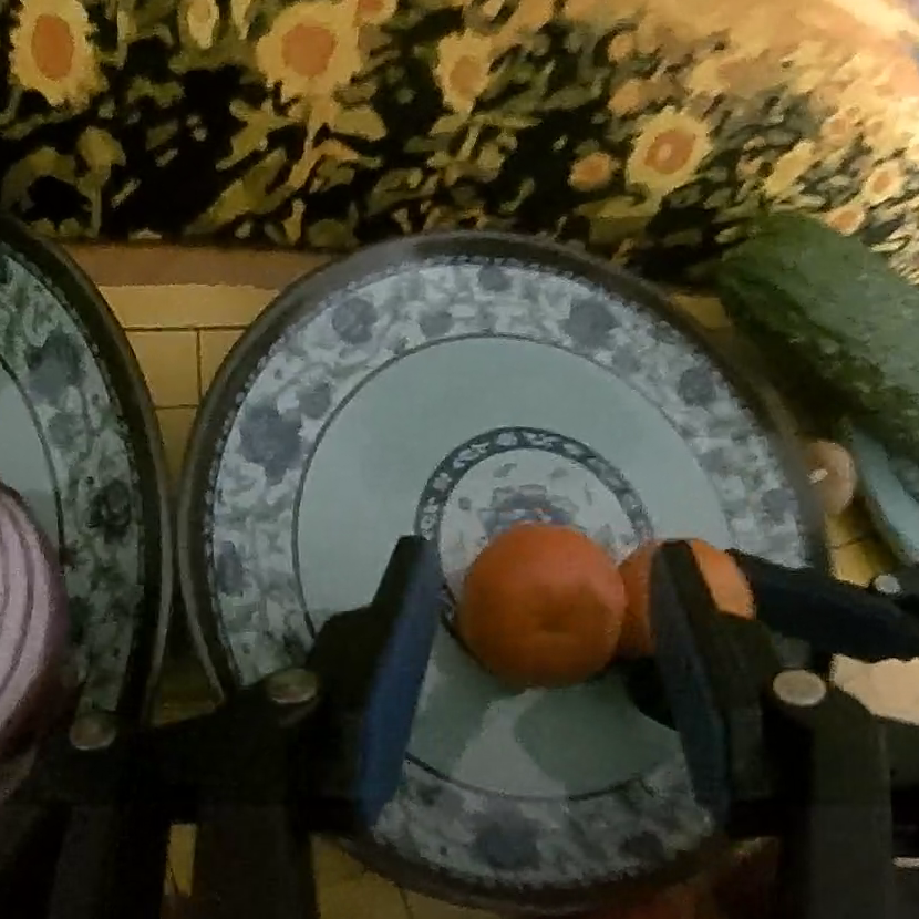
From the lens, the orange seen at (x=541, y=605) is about 12.6 centimetres away.
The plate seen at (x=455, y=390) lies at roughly 17.7 centimetres from the camera.
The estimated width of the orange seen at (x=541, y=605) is 3.3 centimetres.
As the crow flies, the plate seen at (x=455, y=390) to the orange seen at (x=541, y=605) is 6.9 centimetres.
